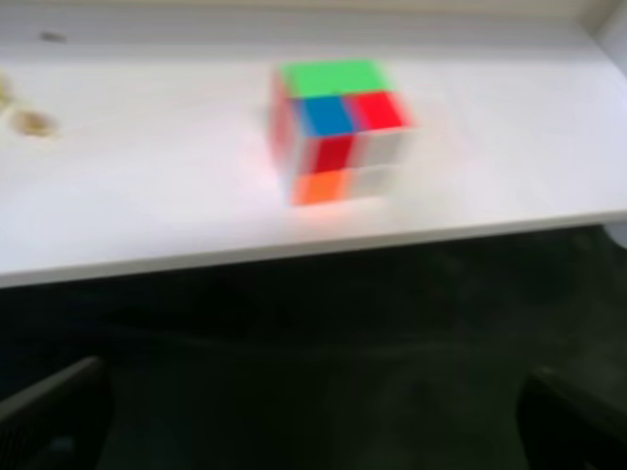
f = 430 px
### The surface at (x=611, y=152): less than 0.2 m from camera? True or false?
false

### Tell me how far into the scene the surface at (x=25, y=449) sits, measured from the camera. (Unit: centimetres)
about 6.8 cm

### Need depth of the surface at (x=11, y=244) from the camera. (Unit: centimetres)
about 18.6 cm

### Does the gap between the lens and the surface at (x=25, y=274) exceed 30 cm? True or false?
false

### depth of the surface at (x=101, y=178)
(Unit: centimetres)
about 21.2 cm

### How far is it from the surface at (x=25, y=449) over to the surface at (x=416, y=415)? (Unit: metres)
about 0.235 m

